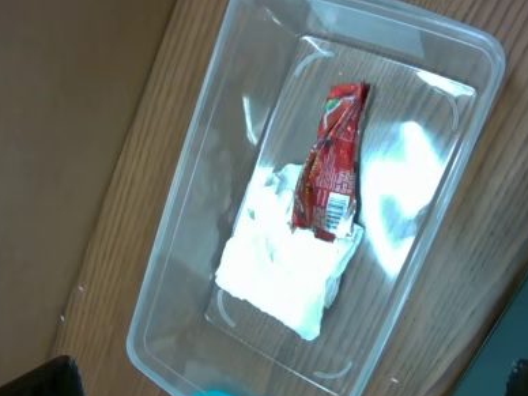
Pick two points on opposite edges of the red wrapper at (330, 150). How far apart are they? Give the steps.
Real size ≈ 12.9 cm
Endpoints: (321, 238), (338, 85)
Apparent size = sqrt((338 - 321)^2 + (238 - 85)^2) = 154 px
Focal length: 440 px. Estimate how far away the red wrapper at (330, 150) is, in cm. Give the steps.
Distance from the camera = focal length * real size / apparent size = 440 * 12.9 / 154 = 36.9 cm
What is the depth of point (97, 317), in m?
0.514
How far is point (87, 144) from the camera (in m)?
0.438
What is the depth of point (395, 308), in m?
0.377
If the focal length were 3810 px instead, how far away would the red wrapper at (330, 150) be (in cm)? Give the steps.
Distance from the camera = focal length * real size / apparent size = 3810 * 12.9 / 154 = 319.1 cm
